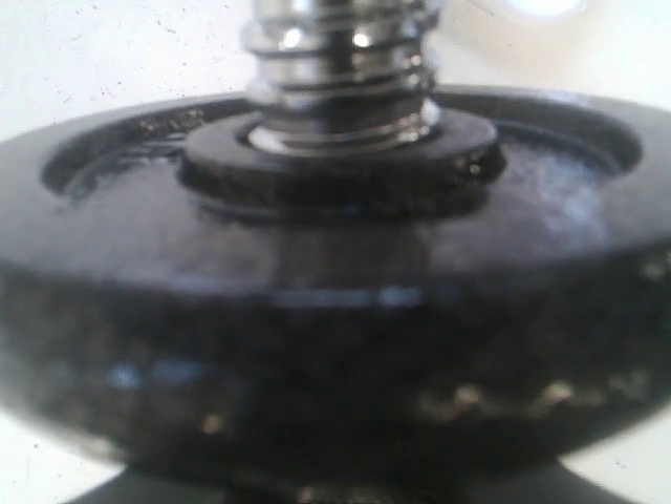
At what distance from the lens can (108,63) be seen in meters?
0.154

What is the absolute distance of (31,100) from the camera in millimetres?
152

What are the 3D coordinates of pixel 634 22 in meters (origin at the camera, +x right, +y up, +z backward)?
(0.126, 0.086, -0.218)

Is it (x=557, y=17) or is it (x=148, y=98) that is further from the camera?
(x=557, y=17)

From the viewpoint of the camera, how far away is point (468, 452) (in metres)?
0.066

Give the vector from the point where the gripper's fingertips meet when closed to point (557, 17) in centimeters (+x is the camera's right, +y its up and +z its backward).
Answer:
(8.5, 11.4, -8.3)

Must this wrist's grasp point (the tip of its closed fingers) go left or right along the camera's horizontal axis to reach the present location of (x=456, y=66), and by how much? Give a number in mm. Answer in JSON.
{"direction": "right", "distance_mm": 44}

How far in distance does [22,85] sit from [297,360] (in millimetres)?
135

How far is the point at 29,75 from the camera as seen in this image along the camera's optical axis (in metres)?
0.151

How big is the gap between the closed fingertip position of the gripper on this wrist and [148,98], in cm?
9.9

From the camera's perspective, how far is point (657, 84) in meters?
0.221

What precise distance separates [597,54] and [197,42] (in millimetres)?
158

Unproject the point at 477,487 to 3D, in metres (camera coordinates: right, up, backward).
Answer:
(0.017, -0.030, -0.061)

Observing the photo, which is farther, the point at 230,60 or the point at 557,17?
the point at 557,17

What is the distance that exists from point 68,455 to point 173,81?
0.119 m

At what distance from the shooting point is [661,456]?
220mm

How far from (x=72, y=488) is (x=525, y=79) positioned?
212 mm

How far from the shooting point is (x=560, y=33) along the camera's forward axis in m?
0.205

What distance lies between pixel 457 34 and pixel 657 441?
18.8cm

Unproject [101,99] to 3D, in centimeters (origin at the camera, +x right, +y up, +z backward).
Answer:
(-6.9, 3.8, -15.4)

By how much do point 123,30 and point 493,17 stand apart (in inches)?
5.10

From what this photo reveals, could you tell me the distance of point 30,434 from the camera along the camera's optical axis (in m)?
0.158

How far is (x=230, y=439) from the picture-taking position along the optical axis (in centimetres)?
6.3
